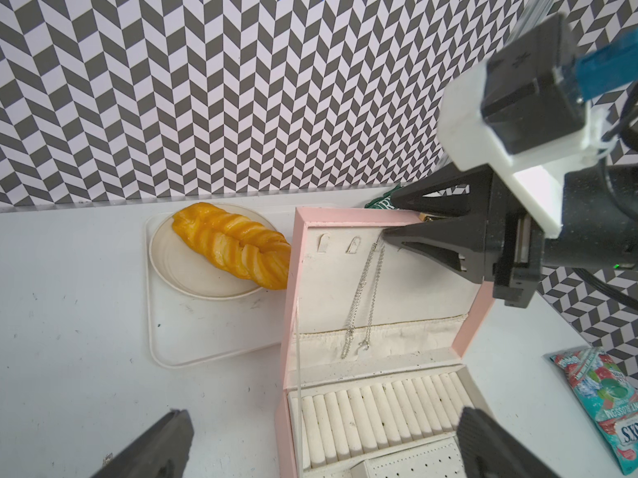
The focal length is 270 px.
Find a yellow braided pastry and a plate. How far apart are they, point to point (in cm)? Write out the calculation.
Yellow braided pastry: pixel (238, 244), depth ≈ 40.9 cm
Plate: pixel (183, 268), depth ≈ 42.1 cm
Offset across the image ≈ 9.4 cm
Depth offset = 42.1 - 40.9 = 1.2 cm
Straight-line distance = sqrt(offset across the image^2 + depth offset^2) = sqrt(9.4^2 + 1.2^2) = 9.5 cm
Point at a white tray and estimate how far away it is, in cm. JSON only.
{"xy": [199, 331], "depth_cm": 36.4}
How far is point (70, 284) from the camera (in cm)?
37.0
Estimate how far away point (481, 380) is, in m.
0.42
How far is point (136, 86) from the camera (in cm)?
41.2
